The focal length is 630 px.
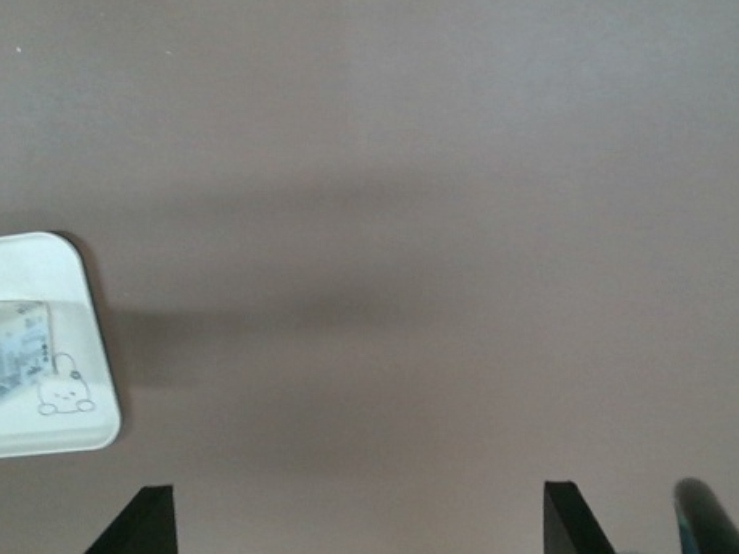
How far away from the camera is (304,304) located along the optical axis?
1.903 feet

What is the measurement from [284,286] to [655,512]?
0.415 metres

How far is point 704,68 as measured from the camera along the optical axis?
0.482 meters

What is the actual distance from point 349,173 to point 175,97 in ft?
0.540

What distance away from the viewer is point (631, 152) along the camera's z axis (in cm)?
50.7

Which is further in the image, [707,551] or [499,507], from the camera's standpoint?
[499,507]

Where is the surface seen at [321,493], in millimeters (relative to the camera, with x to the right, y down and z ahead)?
(-47, 216, 630)

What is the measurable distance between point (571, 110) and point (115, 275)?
1.435 ft

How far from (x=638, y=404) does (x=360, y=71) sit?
1.270 feet

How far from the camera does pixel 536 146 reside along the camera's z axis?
516 millimetres

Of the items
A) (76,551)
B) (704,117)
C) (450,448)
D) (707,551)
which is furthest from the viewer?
(76,551)

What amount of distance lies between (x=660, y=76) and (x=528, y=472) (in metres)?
0.374

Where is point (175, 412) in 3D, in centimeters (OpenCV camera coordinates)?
(-19.1, 13.4, 62.8)

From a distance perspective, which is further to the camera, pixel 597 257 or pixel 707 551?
pixel 597 257

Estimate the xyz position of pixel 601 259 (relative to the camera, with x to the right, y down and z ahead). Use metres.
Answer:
(0.202, -0.016, 0.533)

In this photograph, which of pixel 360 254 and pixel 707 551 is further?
pixel 360 254

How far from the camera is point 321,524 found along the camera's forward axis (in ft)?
2.099

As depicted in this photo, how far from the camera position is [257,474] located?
0.634 metres

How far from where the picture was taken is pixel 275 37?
522 millimetres

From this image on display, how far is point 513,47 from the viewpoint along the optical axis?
49.8 centimetres

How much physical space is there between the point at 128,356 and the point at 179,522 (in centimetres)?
18.7

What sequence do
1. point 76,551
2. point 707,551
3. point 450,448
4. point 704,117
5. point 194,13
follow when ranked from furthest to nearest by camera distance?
1. point 76,551
2. point 450,448
3. point 194,13
4. point 704,117
5. point 707,551

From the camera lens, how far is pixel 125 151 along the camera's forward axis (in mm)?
564
